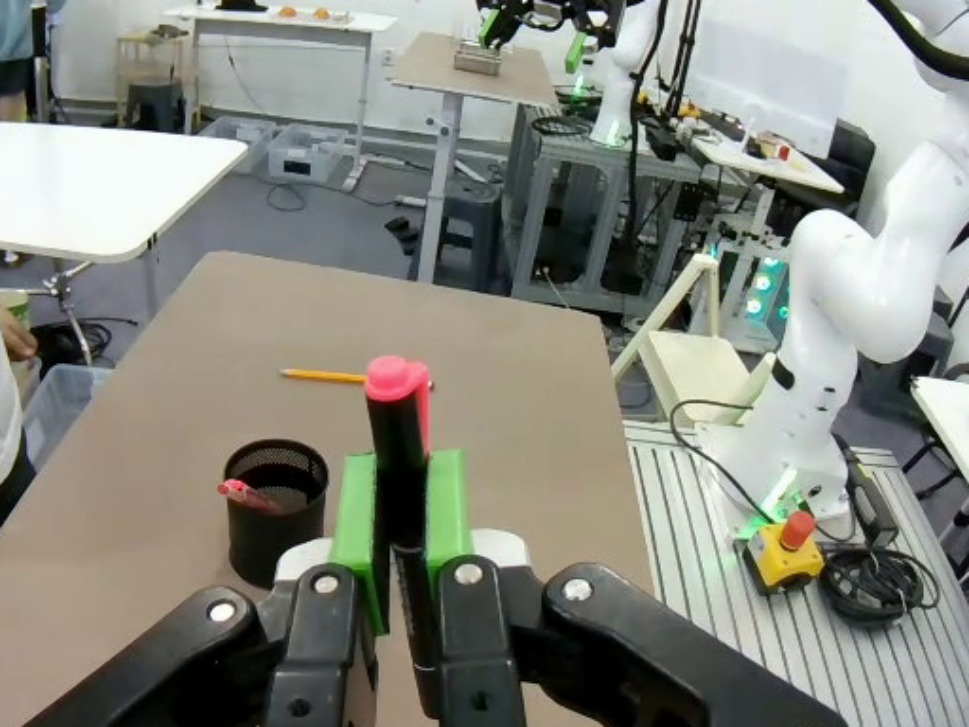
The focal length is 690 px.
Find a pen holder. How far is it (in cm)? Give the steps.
Location: (281, 468)
Edges: (228, 514), (322, 514)
Size in pixels = 322 - 228 = 94 px
True size ≈ 7.3 cm
Depth = focal length × true size / size in pixels = 690 × 7.3 / 94 = 53.6 cm
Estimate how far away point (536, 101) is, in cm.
227.0
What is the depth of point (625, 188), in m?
2.408
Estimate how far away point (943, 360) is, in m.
2.315
